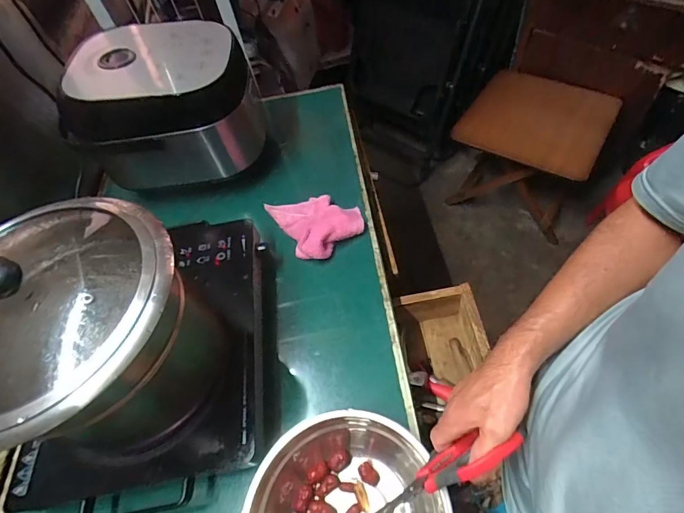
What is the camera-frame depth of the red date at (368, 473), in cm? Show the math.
Edge pixels: (361, 463), (376, 485)
Actual span across the view ≈ 3.5 cm
Span in pixels = √((376 - 361)² + (485 - 463)²) = 27 px
Focal length ≈ 390 px
Depth = focal length · actual span / span in pixels = 390 · 3.5 / 27 = 50.6 cm
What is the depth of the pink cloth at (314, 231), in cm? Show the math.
Edge pixels: (264, 204), (364, 229)
Actual span across the view ≈ 19.9 cm
Span in pixels = √((364 - 264)² + (229 - 204)²) = 103 px
Depth = focal length · actual span / span in pixels = 390 · 19.9 / 103 = 75.3 cm
